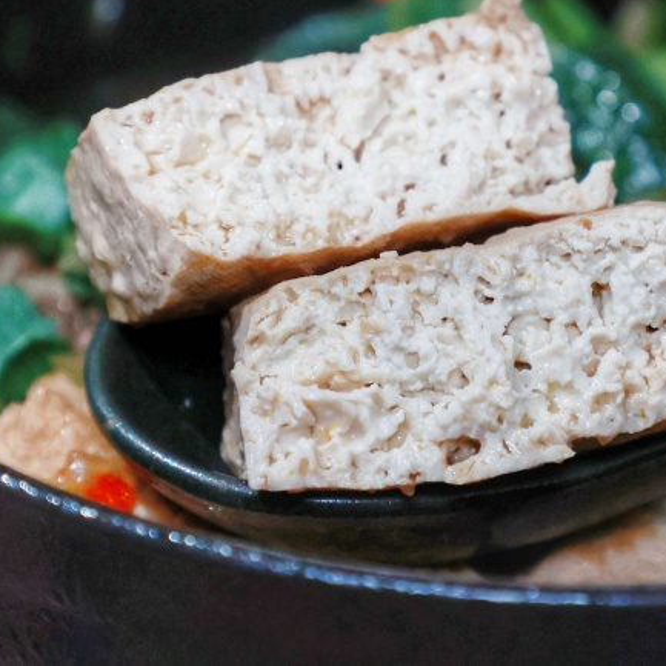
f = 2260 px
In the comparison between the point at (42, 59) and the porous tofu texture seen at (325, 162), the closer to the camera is the porous tofu texture seen at (325, 162).
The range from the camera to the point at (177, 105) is 19 centimetres.
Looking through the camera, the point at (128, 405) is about 20 centimetres away.
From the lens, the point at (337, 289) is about 19 centimetres away.
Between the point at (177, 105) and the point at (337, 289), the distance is 2 centimetres.
